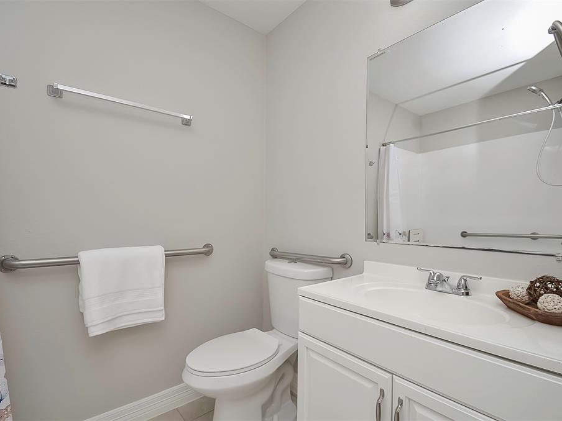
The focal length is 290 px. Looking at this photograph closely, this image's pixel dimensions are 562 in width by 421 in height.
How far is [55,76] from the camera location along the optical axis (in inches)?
50.9

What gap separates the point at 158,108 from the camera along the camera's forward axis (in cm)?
156

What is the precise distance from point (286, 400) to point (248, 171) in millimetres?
1387

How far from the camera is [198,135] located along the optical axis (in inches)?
67.9

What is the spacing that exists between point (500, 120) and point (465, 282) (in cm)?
59

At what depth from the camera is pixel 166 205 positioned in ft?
5.27

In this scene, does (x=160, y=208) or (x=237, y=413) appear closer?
(x=237, y=413)

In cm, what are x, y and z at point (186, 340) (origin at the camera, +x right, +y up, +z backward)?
(-55, -76, -167)

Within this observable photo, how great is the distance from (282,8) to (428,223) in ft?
5.16

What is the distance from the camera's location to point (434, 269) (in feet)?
3.77

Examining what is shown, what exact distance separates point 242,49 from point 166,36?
51 cm

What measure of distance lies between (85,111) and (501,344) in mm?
1776

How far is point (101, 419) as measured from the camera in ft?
4.59

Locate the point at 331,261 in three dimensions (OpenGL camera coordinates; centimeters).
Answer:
(26, -26, -145)

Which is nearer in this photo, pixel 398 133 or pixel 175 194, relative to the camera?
pixel 398 133

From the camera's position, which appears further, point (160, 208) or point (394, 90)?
point (160, 208)

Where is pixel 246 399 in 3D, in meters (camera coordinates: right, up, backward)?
(-0.16, -0.88, -1.33)

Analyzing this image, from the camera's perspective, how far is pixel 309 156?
5.53 ft

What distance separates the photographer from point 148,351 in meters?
1.54

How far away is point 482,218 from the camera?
1.04 m

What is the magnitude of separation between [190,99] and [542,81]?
63.4 inches
